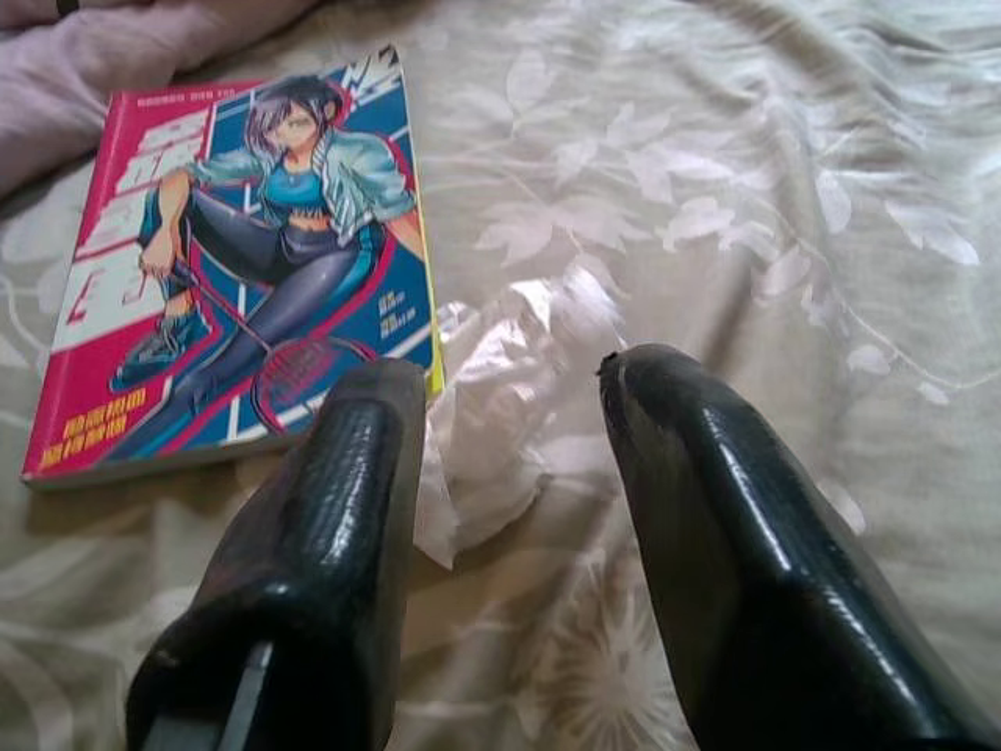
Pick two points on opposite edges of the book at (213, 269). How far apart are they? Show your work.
Real size ~ 14.8 cm
Endpoints: (64, 295), (422, 234)
Size in the image = sqrt((422 - 64)**2 + (295 - 234)**2) = 363 px
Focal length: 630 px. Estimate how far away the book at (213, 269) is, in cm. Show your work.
Depth = focal length * real size / size in the image = 630 * 14.8 / 363 = 25.7 cm
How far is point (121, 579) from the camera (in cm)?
20.5
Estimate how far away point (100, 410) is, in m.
0.223
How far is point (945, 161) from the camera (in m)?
0.281
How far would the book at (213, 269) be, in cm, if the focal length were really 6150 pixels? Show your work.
Depth = focal length * real size / size in the image = 6150 * 14.8 / 363 = 250.7 cm
